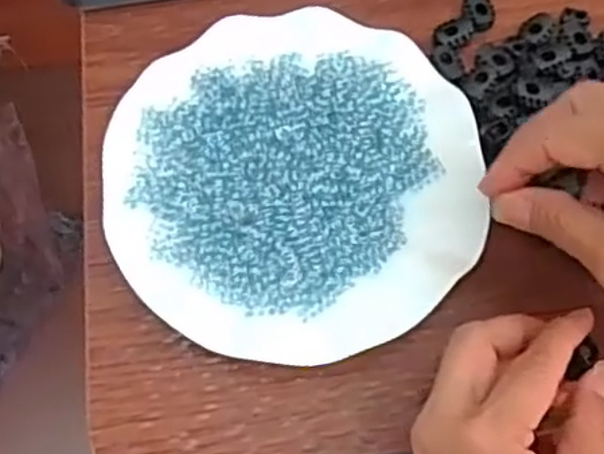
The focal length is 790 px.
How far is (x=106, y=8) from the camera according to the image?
451 mm

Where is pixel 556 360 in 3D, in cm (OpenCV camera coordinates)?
(10.3, 5.3, 32.4)

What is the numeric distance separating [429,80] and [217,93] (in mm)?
110

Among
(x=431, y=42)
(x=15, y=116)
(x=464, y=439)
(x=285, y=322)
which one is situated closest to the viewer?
(x=464, y=439)

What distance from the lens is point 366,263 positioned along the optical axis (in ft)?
1.257

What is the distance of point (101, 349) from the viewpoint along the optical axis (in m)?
0.393

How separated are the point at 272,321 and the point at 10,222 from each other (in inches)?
20.94

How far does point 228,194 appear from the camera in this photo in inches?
15.27

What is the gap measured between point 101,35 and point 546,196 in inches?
10.49

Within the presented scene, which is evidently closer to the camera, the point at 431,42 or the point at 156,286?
the point at 156,286

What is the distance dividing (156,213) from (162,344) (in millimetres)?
67

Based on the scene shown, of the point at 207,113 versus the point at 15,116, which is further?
the point at 15,116

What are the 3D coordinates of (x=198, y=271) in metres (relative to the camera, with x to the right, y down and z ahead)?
(-0.049, 0.021, 0.380)

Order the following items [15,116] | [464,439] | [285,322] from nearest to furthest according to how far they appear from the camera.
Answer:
1. [464,439]
2. [285,322]
3. [15,116]

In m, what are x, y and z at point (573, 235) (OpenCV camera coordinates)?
(0.110, 0.003, 0.322)

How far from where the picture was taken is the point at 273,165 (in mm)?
389

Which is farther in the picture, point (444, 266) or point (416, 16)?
point (416, 16)

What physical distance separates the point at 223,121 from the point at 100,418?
0.155 m

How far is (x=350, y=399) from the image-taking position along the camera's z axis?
384 millimetres

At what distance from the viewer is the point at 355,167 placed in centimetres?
38.9

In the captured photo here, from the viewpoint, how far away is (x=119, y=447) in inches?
14.81

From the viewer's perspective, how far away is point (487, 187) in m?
0.353

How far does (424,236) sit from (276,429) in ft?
0.380
